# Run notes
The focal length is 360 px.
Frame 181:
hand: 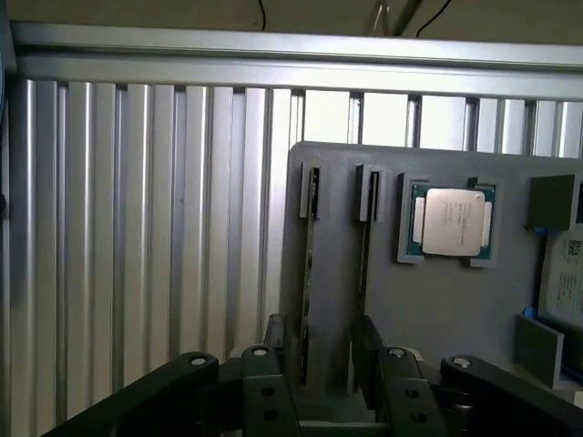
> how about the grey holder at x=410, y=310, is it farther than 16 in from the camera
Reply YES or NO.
NO
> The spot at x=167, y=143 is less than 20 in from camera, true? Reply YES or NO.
YES
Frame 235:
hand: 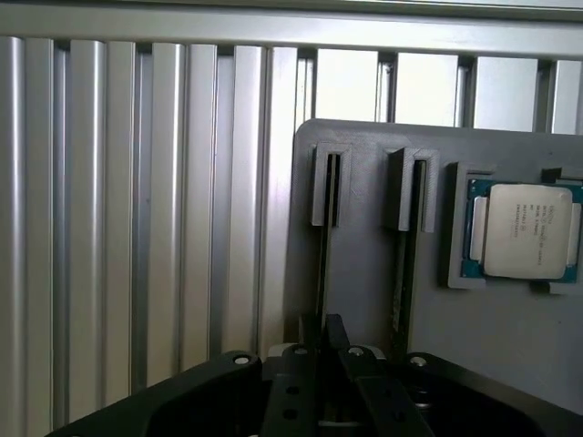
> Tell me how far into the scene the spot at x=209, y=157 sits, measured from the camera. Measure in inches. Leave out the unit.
7.0
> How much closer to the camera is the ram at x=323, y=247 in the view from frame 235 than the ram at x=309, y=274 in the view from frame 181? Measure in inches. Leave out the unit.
3.0
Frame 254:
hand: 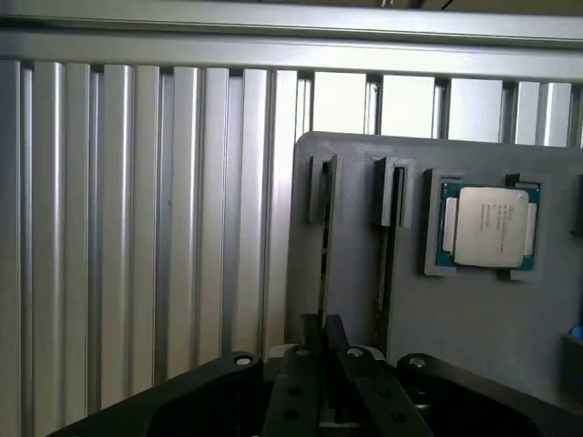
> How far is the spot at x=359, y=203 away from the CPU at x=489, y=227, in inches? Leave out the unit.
2.7
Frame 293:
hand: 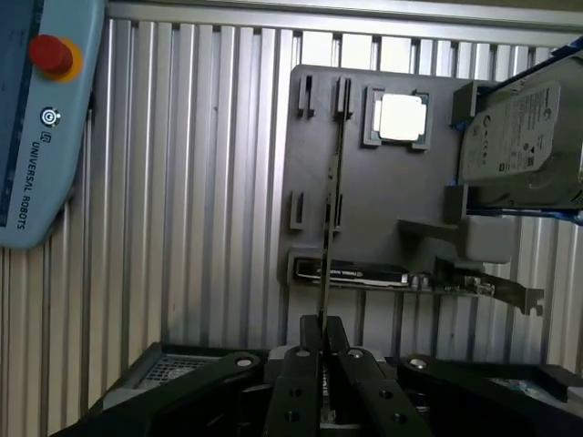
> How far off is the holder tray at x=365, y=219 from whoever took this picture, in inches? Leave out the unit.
14.0
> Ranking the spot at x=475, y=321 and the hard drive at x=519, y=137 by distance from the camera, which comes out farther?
spot at x=475, y=321
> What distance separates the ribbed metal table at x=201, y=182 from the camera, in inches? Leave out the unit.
14.1
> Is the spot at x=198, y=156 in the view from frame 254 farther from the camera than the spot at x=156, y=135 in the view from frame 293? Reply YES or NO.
NO
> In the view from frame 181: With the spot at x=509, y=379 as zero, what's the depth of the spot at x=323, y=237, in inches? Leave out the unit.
5.9
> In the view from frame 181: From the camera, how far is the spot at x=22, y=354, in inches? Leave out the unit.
9.9
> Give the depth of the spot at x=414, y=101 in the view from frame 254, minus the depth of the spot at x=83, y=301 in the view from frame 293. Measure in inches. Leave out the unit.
-6.0
